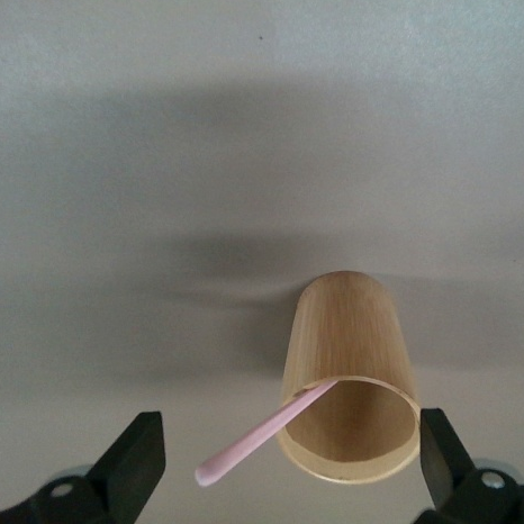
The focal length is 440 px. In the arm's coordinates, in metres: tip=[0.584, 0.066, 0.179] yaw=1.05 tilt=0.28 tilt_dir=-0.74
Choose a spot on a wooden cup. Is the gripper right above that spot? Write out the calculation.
Wooden cup: at (333, 321)
Where the gripper would land: (319, 245)
Gap right in the image ≈ 0.012 m
Gap up in the image ≈ -0.023 m
Image right, in the arm's axes = (cos(yaw), sin(yaw)) = (cos(1.05), sin(1.05)) = (0.498, 0.867)
Image up, in the arm's axes = (-sin(yaw), cos(yaw)) = (-0.867, 0.498)
Move = gap right · image right + gap up · image up = 0.012 · (0.498, 0.867) + (-0.023) · (-0.867, 0.498) = (0.026, -0.001) m
Goal = tip + move = (0.584, 0.066) + (0.026, -0.001) = (0.610, 0.065) m
Length of the move = √(0.026² + (-0.001)²) = 0.026 m
Lined up (within 0.02 m)? 0.026 ≥ 0.02, so no
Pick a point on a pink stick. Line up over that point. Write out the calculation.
Pink stick: at (218, 464)
Where the gripper would land: (319, 245)
Gap right in the image ≈ -0.025 m
Gap up in the image ≈ -0.009 m
Image right, in the arm's axes = (cos(yaw), sin(yaw)) = (cos(1.05), sin(1.05)) = (0.498, 0.867)
Image up, in the arm's axes = (-sin(yaw), cos(yaw)) = (-0.867, 0.498)
Move = gap right · image right + gap up · image up = -0.025 · (0.498, 0.867) + (-0.009) · (-0.867, 0.498) = (-0.005, -0.026) m
Goal = tip + move = (0.584, 0.066) + (-0.005, -0.026) = (0.579, 0.040) m
Length of the move = √((-0.005)² + (-0.026)²) = 0.026 m
Lined up to begin with (within 0.02 m)? 0.026 ≥ 0.02, so no
